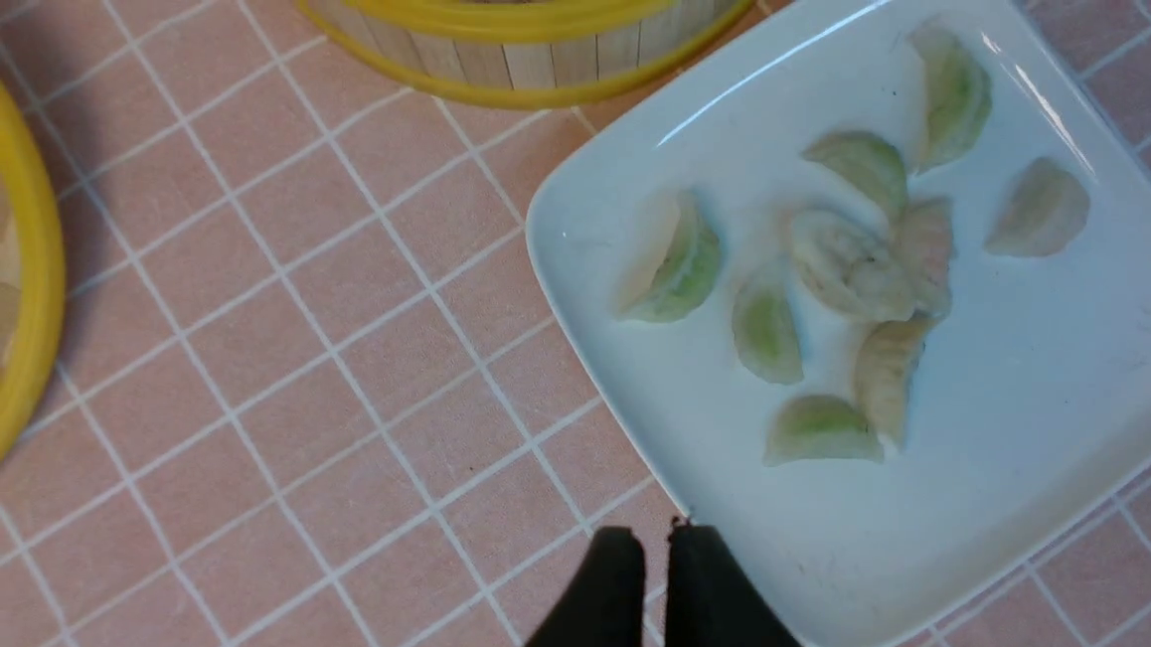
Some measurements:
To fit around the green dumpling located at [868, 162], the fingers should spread 0.9 in.
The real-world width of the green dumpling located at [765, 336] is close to 1.0 in.
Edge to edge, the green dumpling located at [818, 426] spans 1.0 in.
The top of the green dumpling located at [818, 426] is 0.7 in above the tabletop.
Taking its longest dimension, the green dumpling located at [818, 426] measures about 1.6 in.
